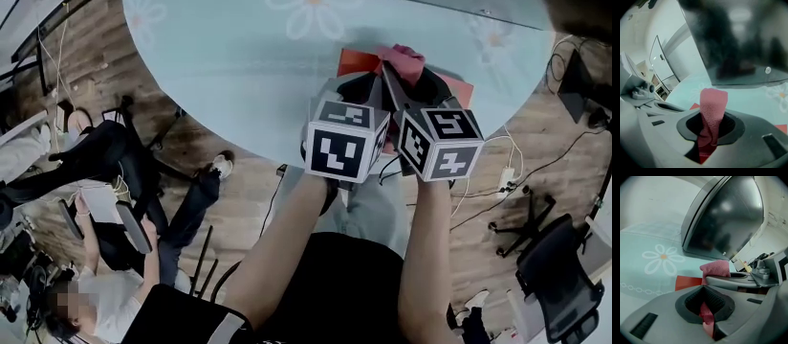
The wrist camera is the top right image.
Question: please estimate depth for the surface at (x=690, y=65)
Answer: 94.6 cm

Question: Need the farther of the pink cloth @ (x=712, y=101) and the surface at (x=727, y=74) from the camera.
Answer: The surface at (x=727, y=74)

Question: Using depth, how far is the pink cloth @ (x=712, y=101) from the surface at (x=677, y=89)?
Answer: 44.2 cm

